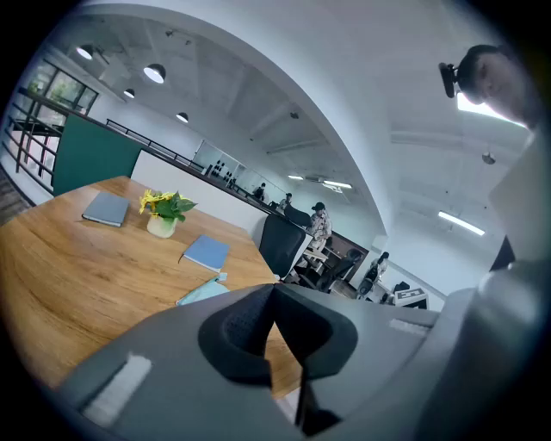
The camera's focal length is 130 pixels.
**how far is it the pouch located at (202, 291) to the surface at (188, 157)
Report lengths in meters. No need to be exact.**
roughly 5.6 m

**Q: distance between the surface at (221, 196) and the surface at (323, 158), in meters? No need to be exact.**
roughly 4.2 m

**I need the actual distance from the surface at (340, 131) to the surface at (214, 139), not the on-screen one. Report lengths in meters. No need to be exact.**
roughly 4.8 m

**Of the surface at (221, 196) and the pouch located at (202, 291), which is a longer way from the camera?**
the surface at (221, 196)

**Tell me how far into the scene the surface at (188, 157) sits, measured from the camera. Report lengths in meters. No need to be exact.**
roughly 4.2 m

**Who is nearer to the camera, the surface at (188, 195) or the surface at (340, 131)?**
the surface at (188, 195)

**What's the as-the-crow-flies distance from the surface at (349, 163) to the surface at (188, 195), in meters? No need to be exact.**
roughly 2.0 m

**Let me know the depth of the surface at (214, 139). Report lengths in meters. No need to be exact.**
roughly 4.3 m

